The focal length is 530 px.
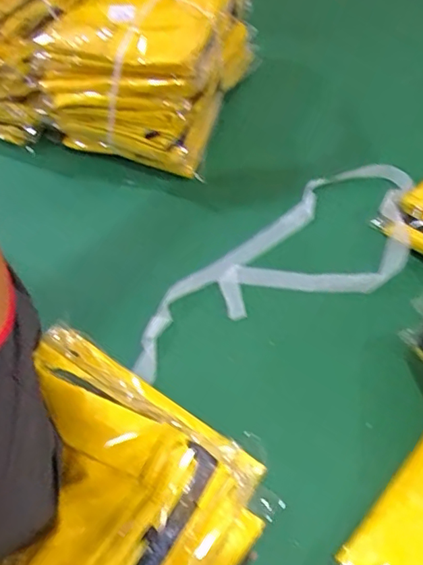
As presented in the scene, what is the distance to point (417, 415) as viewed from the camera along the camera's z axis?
0.68 m

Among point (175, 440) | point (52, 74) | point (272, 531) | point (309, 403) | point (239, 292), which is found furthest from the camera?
point (52, 74)

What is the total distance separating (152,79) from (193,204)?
0.676 feet

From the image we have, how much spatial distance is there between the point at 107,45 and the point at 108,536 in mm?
683

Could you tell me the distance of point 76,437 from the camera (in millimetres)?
506

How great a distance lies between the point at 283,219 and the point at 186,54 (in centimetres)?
29.0

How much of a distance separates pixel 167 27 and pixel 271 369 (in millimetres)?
540

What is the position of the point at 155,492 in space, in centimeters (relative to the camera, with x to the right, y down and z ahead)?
(-4.7, 17.7, 45.3)

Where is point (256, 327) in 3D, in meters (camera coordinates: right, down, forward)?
(0.065, 0.064, 0.761)

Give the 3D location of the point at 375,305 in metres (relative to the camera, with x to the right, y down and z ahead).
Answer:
(0.240, 0.033, 0.770)

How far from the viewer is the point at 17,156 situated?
0.95 metres

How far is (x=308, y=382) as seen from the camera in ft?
2.38

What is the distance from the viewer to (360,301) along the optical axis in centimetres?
76.8

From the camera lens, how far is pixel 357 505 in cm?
62.8

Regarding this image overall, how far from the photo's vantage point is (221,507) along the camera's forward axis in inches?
19.54

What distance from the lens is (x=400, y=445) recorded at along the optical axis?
2.161ft

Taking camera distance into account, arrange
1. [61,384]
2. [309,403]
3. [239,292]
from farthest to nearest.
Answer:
[239,292]
[309,403]
[61,384]

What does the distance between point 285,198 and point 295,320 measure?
230 mm

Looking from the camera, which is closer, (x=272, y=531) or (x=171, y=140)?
(x=272, y=531)

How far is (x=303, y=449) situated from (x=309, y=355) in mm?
128

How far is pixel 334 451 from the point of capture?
26.49 inches

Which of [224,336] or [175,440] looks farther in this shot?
[224,336]

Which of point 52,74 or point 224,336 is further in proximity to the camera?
point 52,74
